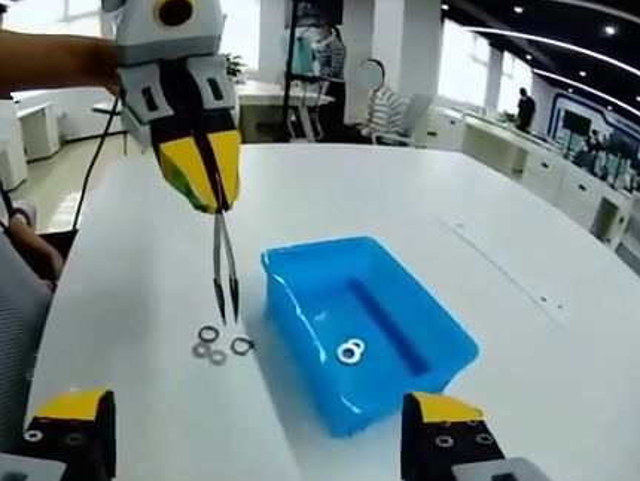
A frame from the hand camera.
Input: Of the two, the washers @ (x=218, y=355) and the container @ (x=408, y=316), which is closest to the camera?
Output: washers
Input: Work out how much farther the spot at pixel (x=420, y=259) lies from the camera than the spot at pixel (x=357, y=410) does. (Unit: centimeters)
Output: 24.8
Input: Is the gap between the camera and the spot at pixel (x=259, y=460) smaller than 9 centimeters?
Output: No
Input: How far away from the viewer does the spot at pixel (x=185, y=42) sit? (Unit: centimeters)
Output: 17.5
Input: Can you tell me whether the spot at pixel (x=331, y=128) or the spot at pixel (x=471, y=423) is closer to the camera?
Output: spot at pixel (x=471, y=423)
